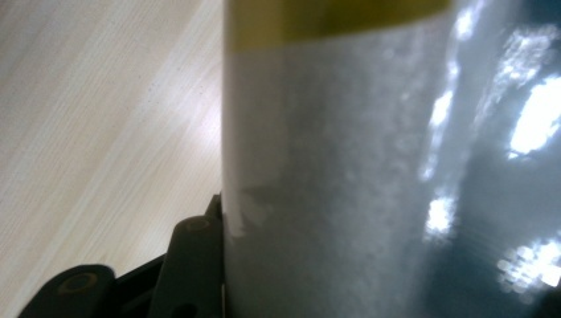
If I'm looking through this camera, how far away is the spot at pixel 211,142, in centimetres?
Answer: 32.9
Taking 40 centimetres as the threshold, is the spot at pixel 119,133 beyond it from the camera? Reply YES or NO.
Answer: NO
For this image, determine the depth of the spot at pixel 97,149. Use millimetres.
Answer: 199
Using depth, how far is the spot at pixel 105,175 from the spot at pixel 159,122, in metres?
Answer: 0.058
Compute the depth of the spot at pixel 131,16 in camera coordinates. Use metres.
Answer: 0.173
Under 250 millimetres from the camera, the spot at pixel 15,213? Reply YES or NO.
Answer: YES
